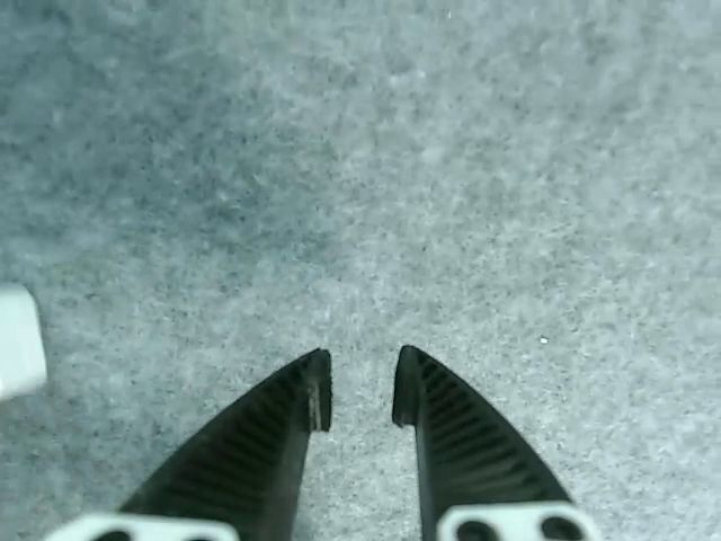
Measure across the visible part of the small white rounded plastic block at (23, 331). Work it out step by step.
Actual size: about 3.3 cm
Edges: (23, 286), (23, 393)
Size in pixels = 393 - 286 = 107 px
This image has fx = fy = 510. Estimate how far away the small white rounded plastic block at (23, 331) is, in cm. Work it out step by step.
Distance from the camera = focal length * actual size / size in pixels = 510 * 3.3 / 107 = 15.7 cm
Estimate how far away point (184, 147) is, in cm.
14.3
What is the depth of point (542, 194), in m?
0.151
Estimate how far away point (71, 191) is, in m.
0.147
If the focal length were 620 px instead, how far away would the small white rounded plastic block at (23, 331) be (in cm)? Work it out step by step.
Distance from the camera = focal length * actual size / size in pixels = 620 * 3.3 / 107 = 19.1 cm
